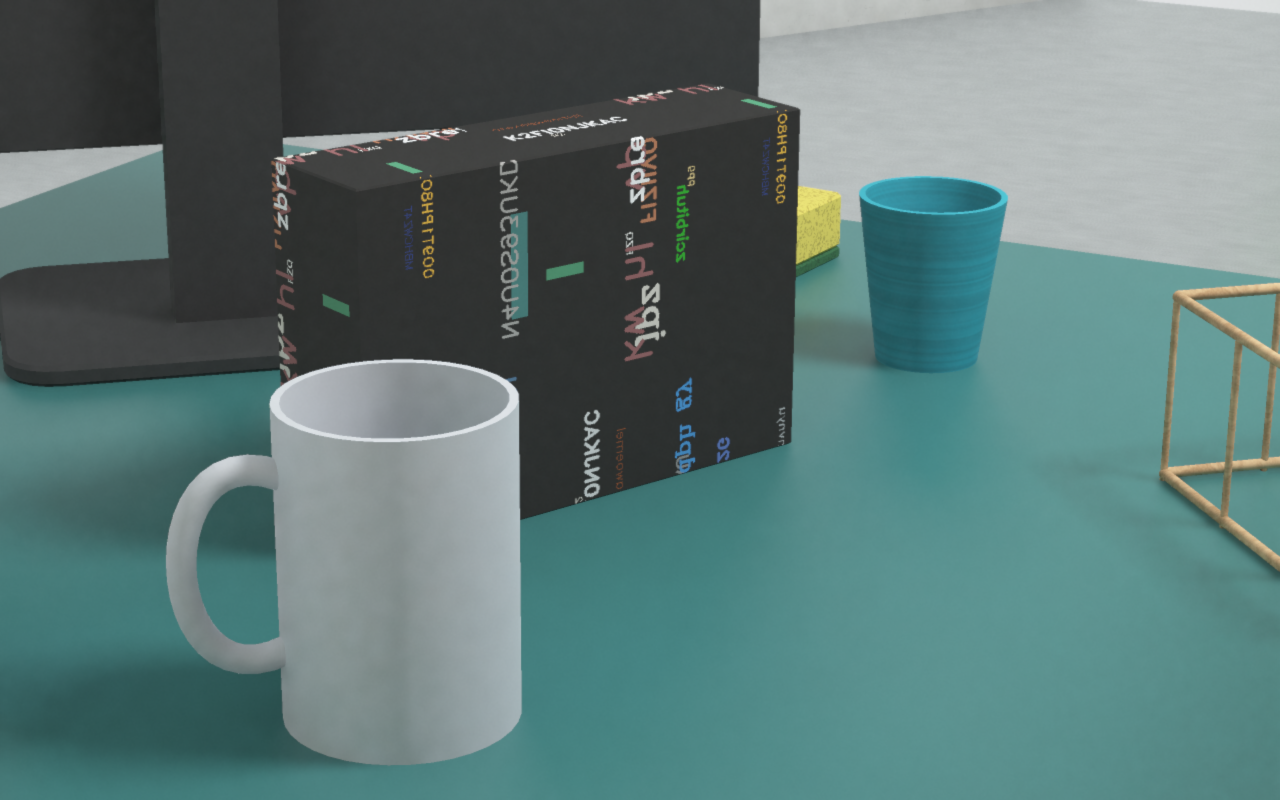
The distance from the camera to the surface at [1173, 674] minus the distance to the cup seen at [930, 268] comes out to -29 centimeters.
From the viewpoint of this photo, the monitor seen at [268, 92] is 125 centimeters away.
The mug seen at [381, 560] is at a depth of 84 centimeters.
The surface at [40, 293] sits 132 centimeters from the camera.
